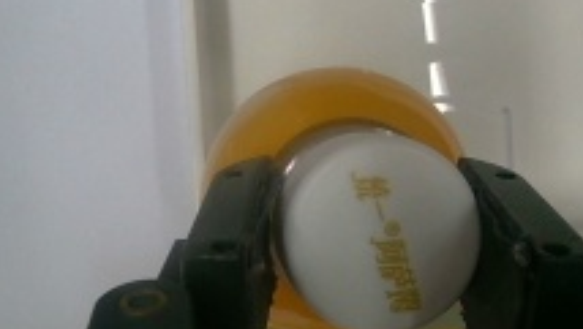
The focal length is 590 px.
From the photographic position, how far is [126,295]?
73mm

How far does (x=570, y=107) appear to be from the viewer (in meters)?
0.264

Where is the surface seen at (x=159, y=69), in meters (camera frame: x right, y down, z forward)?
(-0.054, -0.039, 0.247)

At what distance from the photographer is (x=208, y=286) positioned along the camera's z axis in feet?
0.249

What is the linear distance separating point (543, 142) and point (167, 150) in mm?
165

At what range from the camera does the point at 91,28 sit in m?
0.244

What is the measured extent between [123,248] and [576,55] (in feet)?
0.706

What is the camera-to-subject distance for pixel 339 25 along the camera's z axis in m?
0.253

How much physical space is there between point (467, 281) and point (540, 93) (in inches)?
7.73

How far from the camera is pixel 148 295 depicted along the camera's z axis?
73mm

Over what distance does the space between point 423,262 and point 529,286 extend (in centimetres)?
1.8

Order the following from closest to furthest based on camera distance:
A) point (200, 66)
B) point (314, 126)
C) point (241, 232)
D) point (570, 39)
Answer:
1. point (241, 232)
2. point (314, 126)
3. point (200, 66)
4. point (570, 39)

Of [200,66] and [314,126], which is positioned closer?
[314,126]

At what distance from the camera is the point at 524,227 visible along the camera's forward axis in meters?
0.082

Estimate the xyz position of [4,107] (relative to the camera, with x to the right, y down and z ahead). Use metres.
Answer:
(-0.116, -0.023, 0.241)

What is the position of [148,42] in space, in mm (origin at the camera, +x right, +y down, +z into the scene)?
(-59, -50, 246)

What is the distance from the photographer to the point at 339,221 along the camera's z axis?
0.297 ft

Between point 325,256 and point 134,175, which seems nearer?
point 325,256

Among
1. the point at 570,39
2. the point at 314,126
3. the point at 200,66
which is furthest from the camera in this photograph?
the point at 570,39

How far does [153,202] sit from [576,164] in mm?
188

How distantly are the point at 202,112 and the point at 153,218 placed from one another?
5.1cm

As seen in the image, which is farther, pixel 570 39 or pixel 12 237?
pixel 570 39

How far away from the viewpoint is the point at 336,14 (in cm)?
25.3
